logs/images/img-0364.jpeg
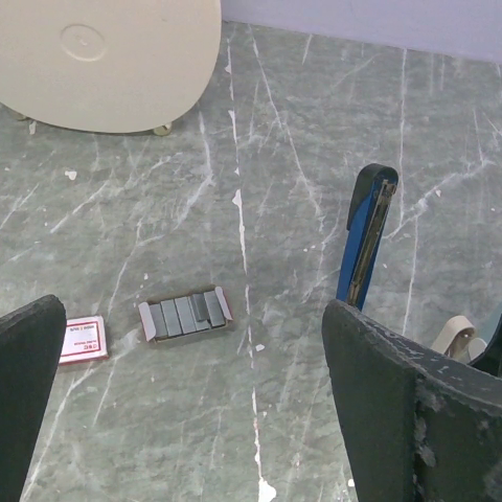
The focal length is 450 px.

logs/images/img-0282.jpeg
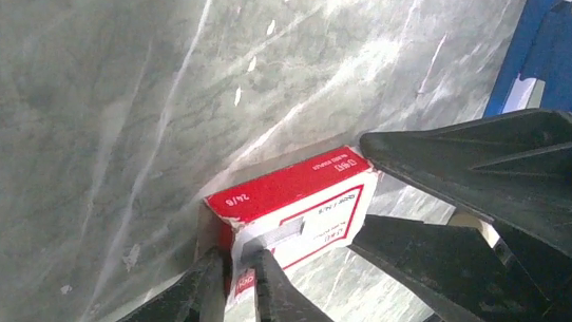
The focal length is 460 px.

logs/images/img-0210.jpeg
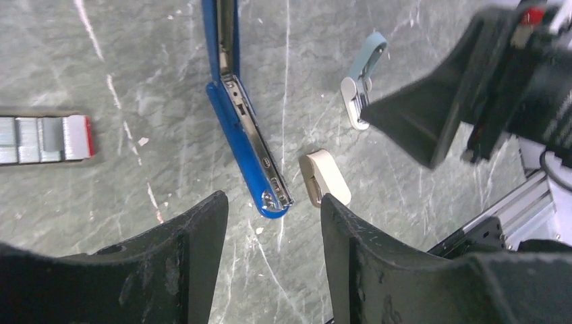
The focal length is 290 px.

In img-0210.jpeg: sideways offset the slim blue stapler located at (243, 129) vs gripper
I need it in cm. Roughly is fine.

Estimate: 3cm left.

